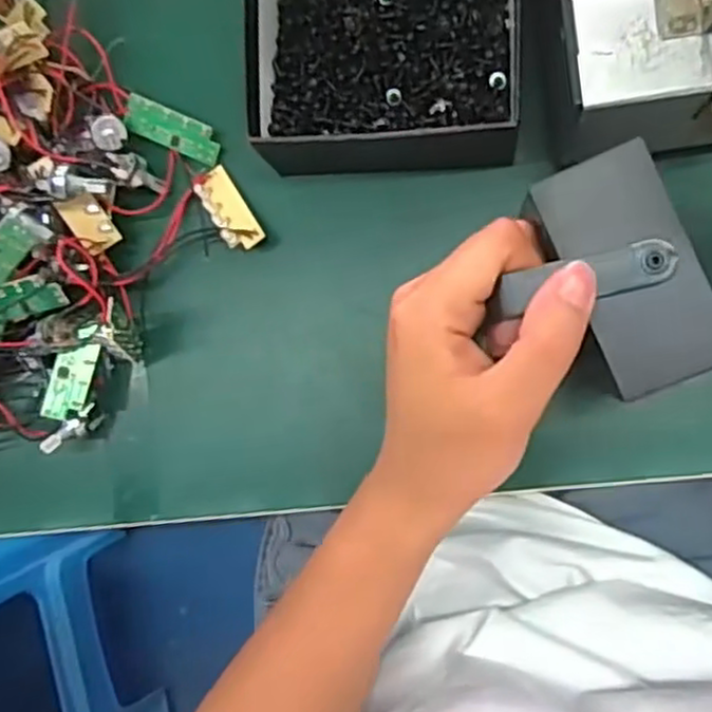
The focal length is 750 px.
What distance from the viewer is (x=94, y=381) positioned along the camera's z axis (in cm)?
35.3

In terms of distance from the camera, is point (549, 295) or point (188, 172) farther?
point (188, 172)

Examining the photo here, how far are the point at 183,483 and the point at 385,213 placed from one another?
0.159m

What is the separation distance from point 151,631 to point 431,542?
0.987 m

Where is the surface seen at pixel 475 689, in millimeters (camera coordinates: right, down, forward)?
(58, 162, 363)

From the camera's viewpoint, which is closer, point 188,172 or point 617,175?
point 617,175

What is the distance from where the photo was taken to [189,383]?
1.171ft

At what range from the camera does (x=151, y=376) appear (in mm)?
365

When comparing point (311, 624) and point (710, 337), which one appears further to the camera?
point (311, 624)

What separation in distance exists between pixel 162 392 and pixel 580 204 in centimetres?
21.4

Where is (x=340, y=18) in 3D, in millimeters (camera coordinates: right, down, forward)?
(-7, -156, 344)

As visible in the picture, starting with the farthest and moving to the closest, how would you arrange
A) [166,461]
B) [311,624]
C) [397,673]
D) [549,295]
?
[397,673], [166,461], [311,624], [549,295]

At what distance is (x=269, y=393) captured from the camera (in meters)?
0.349

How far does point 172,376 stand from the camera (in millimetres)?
361

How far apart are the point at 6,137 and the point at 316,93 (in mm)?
141

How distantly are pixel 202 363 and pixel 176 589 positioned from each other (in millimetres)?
948

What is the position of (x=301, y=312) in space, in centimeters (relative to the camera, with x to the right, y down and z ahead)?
(-2.6, -2.1, 35.1)

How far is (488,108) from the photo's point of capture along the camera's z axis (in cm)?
32.6

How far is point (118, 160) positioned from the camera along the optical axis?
14.02 inches

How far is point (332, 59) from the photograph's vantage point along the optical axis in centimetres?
34.2

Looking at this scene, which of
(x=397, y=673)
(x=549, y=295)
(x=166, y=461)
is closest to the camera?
(x=549, y=295)

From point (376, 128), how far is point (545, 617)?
27.3 centimetres

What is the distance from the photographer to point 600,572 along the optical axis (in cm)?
42.5
